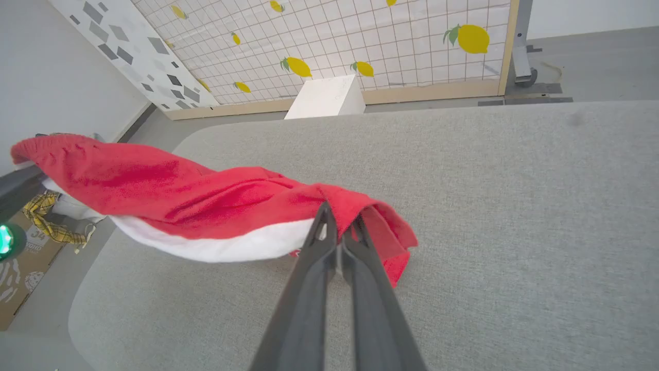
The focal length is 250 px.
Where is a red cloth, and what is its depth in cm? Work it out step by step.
Location: (206, 196)
Opposite edges: (201, 261), (219, 171)
Apparent size = sqrt((219 - 201)^2 + (261 - 171)^2) = 92 px
Real size ≈ 6.4 cm
Distance from the camera = focal length * real size / apparent size = 250 * 6.4 / 92 = 17.4 cm
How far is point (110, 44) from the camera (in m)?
1.18
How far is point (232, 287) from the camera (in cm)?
32.3
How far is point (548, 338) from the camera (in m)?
0.19
